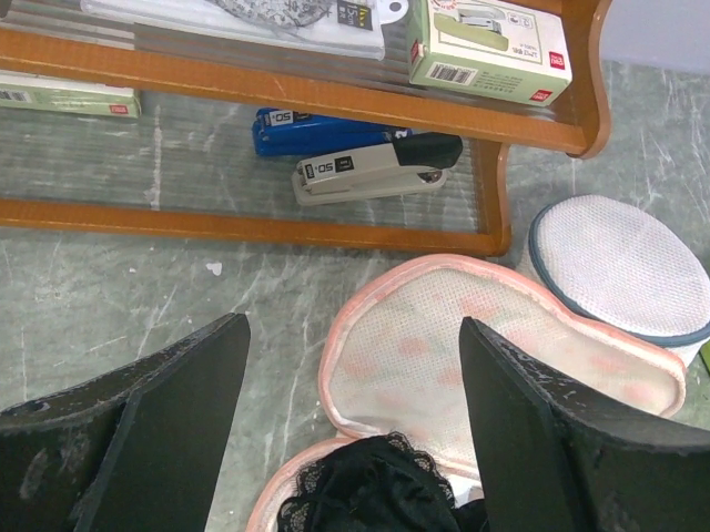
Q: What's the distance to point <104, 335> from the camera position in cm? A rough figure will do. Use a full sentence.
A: Along the camera's viewing axis, point <104, 335> is 37 cm out.
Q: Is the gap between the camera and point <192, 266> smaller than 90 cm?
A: Yep.
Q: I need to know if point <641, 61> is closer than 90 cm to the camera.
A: Yep.
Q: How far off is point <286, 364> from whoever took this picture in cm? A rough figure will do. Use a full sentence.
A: Along the camera's viewing axis, point <286, 364> is 40 cm out.
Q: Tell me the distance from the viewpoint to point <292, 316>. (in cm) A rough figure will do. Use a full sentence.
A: The camera is separated from point <292, 316> by 42 cm.
